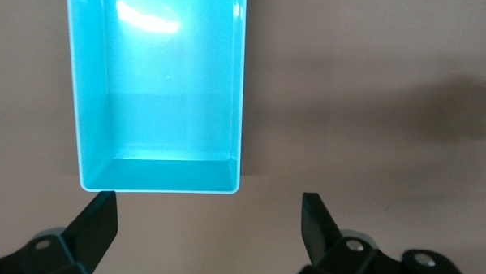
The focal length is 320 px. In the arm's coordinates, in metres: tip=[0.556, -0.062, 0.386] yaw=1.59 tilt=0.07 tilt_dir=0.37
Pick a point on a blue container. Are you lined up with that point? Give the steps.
Blue container: pixel (156, 38)
Going straight down, the gripper lands at: (217, 91)
Offset right in the image ~ -0.100 m
Offset up in the image ~ 0.094 m
Image right, in the arm's axes = (cos(yaw), sin(yaw)) = (cos(1.59), sin(1.59)) = (-0.019, 1.000)
Image up, in the arm's axes = (-sin(yaw), cos(yaw)) = (-1.000, -0.019)
Move = offset right * image right + offset up * image up = -0.100 * (-0.019, 1.000) + 0.094 * (-1.000, -0.019) = (-0.092, -0.102) m
Goal = tip + move = (0.556, -0.062) + (-0.092, -0.102) = (0.464, -0.164) m
Length of the move = sqrt((-0.092)**2 + (-0.102)**2) = 0.137 m
Lined up (within 0.02 m)? 0.137 >= 0.02, so no
